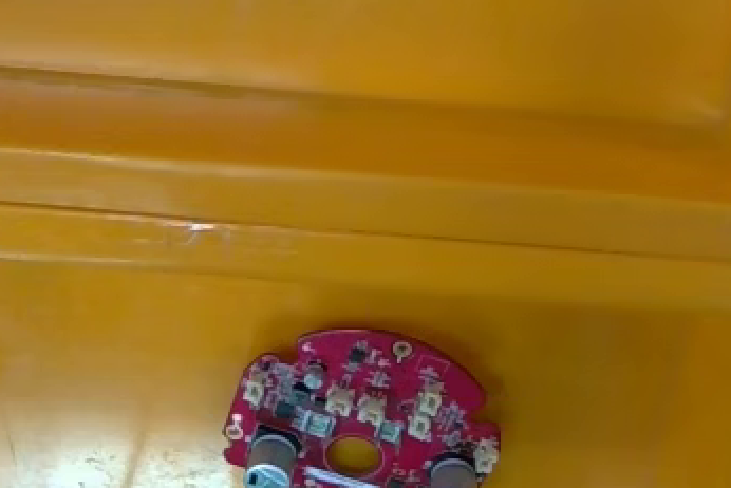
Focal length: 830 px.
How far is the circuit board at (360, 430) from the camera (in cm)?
28.1
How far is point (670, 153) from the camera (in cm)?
23.9
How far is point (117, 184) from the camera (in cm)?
20.2
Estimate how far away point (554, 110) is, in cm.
26.1
